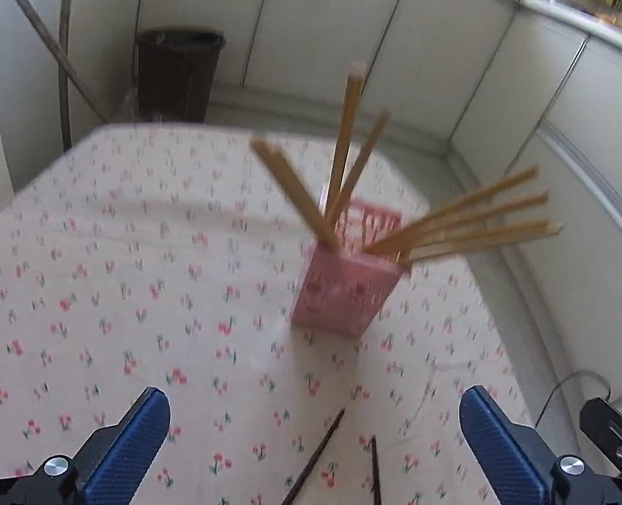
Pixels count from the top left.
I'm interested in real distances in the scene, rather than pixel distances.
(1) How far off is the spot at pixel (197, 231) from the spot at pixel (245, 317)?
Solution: A straight line from the spot at pixel (245, 317) to the spot at pixel (197, 231) would be 12cm long.
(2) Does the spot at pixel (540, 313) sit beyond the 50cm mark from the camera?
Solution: Yep.
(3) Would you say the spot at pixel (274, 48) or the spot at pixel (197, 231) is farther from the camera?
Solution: Checking the spot at pixel (274, 48) against the spot at pixel (197, 231), the farther from the camera turns out to be the spot at pixel (274, 48).
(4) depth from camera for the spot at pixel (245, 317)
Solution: Looking through the camera, the spot at pixel (245, 317) is about 31cm away.
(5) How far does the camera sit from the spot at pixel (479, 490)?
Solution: The z-distance from the camera to the spot at pixel (479, 490) is 24cm.
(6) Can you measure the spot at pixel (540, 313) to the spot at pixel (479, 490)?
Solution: Straight-line distance, the spot at pixel (540, 313) to the spot at pixel (479, 490): 73cm.
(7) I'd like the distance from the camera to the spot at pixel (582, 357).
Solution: Measured from the camera, the spot at pixel (582, 357) is 62cm away.
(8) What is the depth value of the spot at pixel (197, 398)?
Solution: The depth of the spot at pixel (197, 398) is 25cm.
